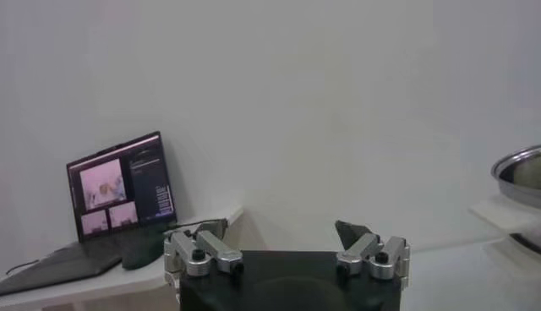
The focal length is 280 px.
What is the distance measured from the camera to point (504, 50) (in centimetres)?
55.5

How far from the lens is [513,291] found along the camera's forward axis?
450 millimetres

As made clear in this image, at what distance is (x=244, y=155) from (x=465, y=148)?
51.2cm

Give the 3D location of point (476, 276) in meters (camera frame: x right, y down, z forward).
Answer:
(0.375, 0.220, 0.505)

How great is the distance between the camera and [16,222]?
100.0cm

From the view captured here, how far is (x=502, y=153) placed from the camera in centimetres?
57.5

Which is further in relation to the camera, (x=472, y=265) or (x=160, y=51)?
(x=160, y=51)

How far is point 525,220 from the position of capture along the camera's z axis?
0.28 m

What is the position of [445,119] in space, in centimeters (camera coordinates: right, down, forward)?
(37.8, -8.1, 59.9)

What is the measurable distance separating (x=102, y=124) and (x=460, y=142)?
38.59 inches

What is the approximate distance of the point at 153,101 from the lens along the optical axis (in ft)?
2.66

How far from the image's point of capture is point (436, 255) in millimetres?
603

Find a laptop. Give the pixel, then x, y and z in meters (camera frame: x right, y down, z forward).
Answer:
[118,199], at (-0.457, 0.126, 0.823)

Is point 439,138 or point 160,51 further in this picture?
point 160,51

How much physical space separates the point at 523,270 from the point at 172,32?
0.87 metres

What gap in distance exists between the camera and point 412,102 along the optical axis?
616 millimetres

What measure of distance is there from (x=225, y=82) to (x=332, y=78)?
0.28m

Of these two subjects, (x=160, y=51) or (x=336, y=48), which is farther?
(x=160, y=51)
